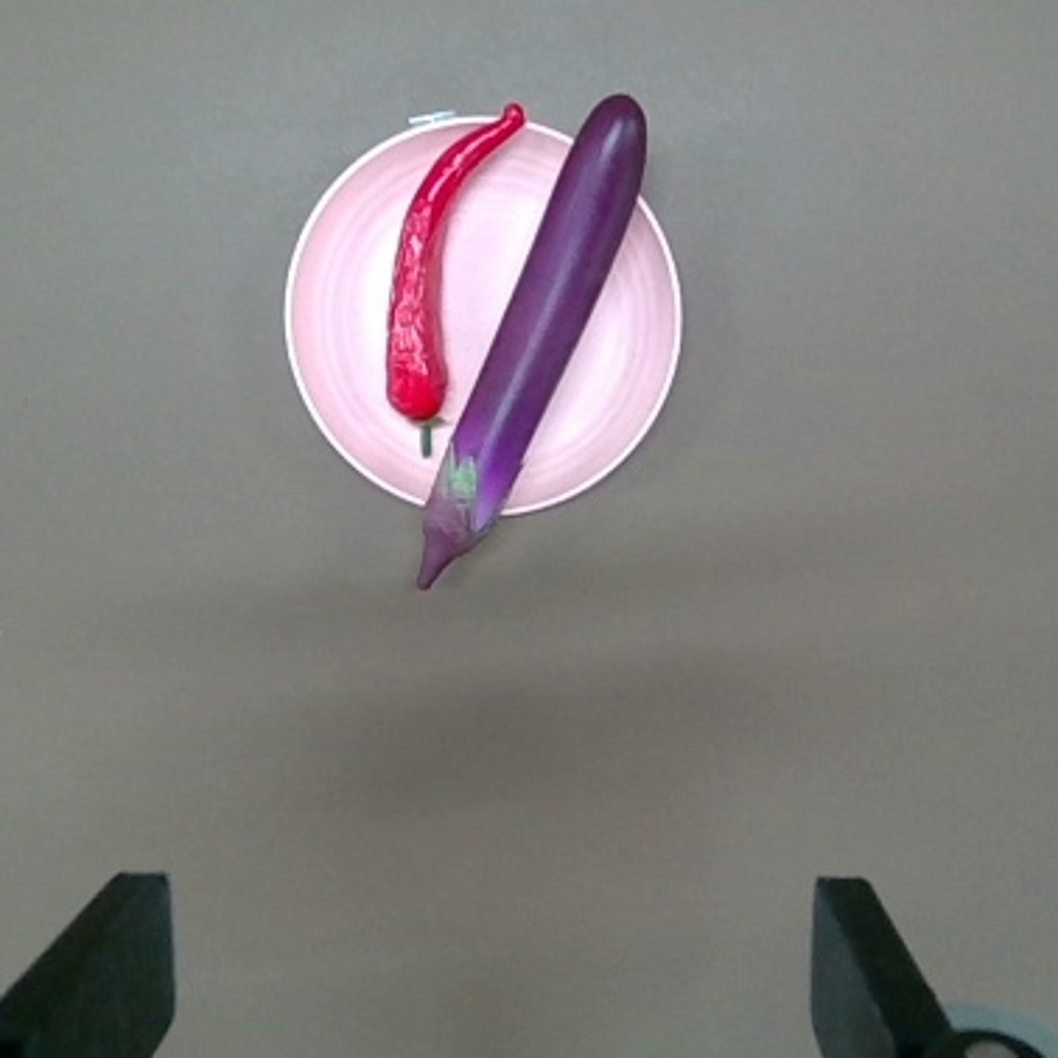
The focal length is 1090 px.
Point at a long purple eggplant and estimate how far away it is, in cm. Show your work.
Pixel: (597, 186)
Edge pixels: (441, 573), (633, 101)
Size in the image = √((633 - 441)² + (573 - 101)²) = 510 px
Actual size ≈ 24.8 cm
Depth = focal length · actual size / size in the image = 1090 · 24.8 / 510 = 53.0 cm
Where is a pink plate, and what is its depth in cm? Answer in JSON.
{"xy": [337, 298], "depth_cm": 54.9}
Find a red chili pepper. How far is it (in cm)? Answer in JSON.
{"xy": [418, 345], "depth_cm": 53.5}
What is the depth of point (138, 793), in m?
0.59
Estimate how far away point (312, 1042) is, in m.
0.62
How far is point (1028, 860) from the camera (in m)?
0.62
